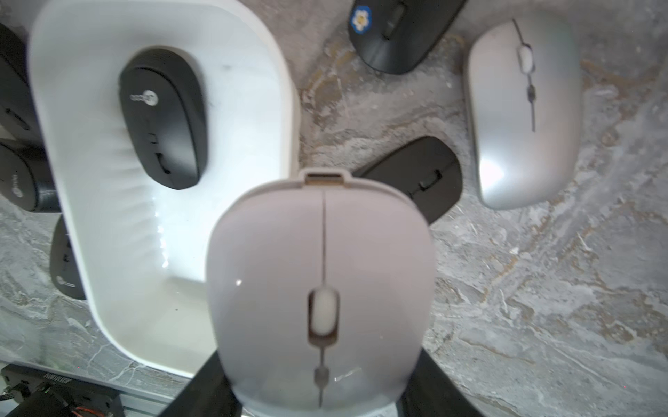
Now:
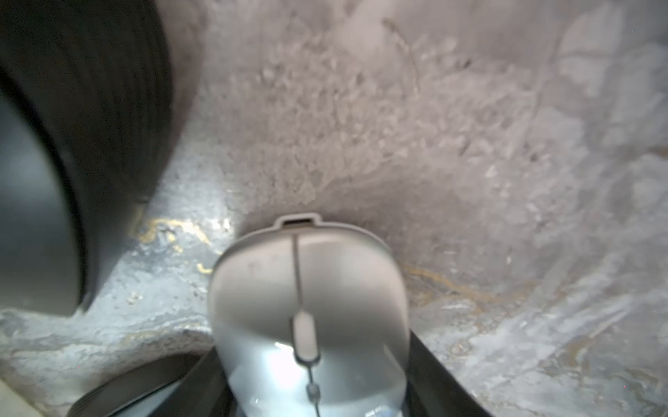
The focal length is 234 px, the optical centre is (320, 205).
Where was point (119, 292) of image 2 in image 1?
[402, 87]
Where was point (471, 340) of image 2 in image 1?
[615, 123]
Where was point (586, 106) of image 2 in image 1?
out of view
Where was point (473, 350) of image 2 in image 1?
[617, 135]
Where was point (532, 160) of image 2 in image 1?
out of view
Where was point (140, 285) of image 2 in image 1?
[416, 81]
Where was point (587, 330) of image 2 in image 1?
out of view
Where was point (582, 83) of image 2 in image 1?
out of view
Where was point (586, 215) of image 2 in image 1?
out of view
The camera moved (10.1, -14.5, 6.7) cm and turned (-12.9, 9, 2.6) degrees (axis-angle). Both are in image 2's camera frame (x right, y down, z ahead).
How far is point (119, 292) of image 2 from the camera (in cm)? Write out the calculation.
In image 1: (402, 87)
Lens distortion: small, but non-square pixels can throw off triangulation
Depth ≈ 8.3 cm
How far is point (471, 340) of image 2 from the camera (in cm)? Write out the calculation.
In image 1: (615, 123)
Lens distortion: small, but non-square pixels can throw off triangulation
Depth ≈ 9.6 cm
